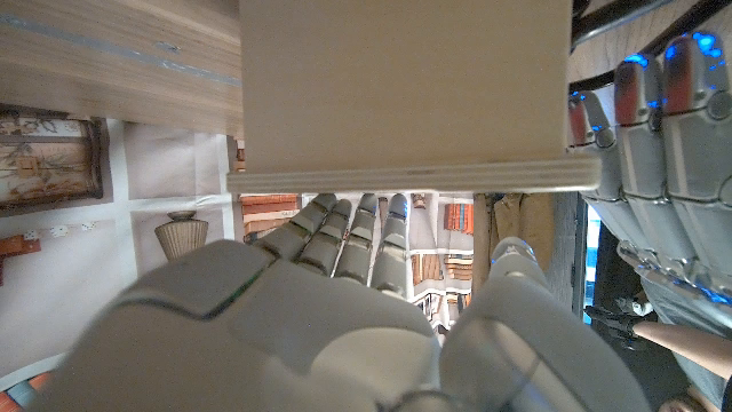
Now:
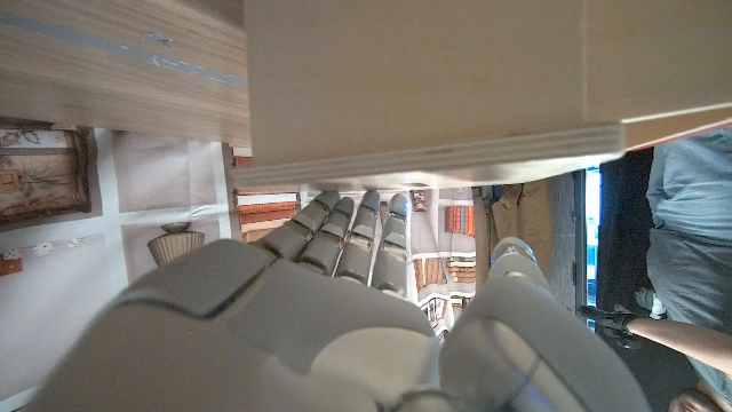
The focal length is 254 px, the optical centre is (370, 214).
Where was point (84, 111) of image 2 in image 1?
[98, 104]
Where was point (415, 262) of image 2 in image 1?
[413, 258]
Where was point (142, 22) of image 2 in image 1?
[154, 33]
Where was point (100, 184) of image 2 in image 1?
[111, 172]
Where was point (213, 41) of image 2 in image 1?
[218, 50]
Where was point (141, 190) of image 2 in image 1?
[149, 179]
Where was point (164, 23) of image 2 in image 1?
[173, 35]
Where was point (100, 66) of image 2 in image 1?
[114, 68]
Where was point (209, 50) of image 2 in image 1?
[215, 57]
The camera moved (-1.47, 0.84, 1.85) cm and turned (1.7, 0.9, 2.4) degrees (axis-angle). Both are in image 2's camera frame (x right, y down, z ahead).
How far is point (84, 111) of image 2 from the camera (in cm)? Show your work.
In image 1: (98, 104)
Lens distortion: small, but non-square pixels can throw off triangulation
Estimated depth ≈ 31.6 cm
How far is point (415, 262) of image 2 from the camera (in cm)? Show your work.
In image 1: (413, 258)
Lens distortion: small
With the camera's turn undone = (413, 258) rotated by (-1.7, -0.9, -2.4) degrees = (411, 264)
Disparity in x = 411 − 415 = -4 px, too small to triangulate
Estimated depth ≈ 97.4 cm
